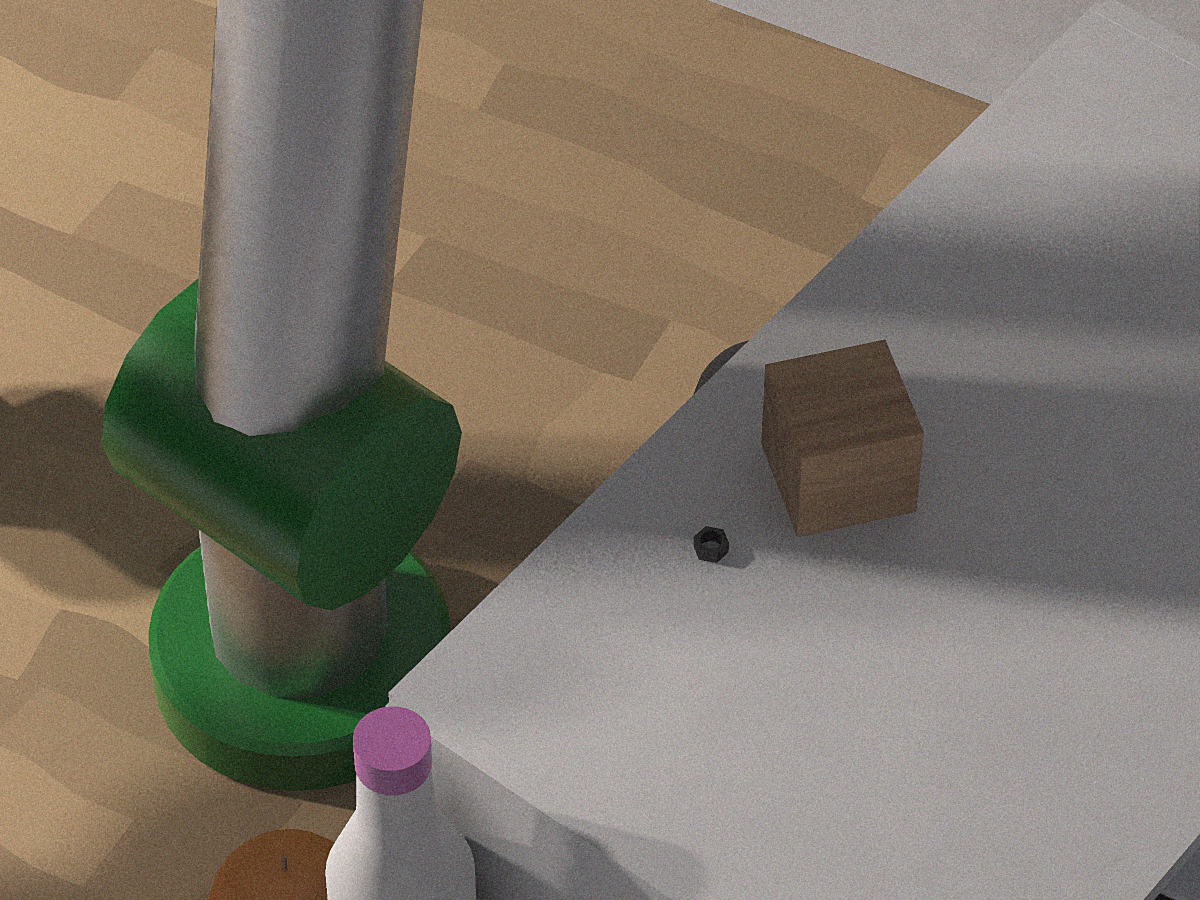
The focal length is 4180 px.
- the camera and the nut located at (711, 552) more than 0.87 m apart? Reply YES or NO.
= YES
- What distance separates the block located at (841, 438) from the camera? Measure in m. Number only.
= 1.69
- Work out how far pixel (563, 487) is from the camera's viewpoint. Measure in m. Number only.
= 1.98
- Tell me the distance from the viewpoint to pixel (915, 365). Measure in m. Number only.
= 1.78
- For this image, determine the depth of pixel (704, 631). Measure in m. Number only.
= 1.69
